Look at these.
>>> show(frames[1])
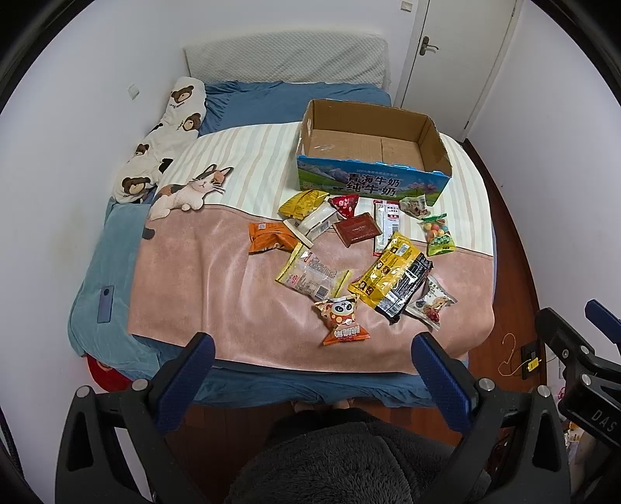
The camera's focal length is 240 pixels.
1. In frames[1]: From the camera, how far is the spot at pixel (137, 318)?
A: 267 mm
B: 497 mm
B
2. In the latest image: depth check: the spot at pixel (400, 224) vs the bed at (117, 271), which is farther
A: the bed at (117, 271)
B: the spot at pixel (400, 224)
A
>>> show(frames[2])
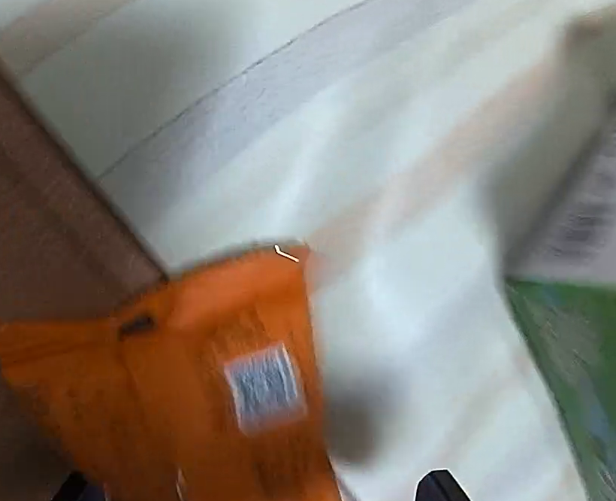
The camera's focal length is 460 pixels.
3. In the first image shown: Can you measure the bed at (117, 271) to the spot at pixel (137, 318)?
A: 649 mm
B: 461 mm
B
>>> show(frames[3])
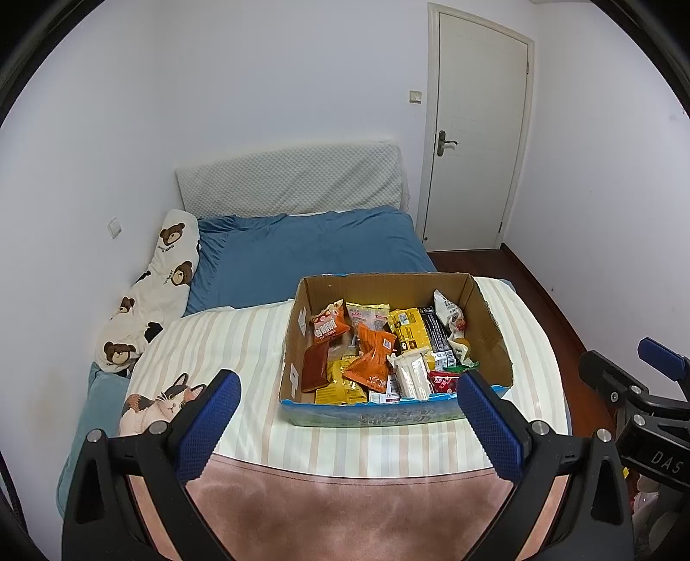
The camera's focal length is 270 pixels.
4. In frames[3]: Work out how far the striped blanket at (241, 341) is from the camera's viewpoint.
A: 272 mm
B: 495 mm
B
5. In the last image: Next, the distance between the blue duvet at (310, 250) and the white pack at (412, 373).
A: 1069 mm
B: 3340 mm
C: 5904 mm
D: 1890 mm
A
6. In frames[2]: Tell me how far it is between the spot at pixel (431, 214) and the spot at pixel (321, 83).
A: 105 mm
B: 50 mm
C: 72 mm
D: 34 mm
B
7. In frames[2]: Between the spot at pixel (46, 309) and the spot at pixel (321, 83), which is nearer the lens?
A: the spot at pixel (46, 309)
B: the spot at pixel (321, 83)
A
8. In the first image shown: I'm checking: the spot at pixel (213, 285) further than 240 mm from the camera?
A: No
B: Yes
B
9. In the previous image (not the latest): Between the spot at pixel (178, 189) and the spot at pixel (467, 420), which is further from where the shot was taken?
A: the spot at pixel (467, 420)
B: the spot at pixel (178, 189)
A
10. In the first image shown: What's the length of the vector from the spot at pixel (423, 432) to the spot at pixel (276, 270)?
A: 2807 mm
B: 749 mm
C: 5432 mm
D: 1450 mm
D
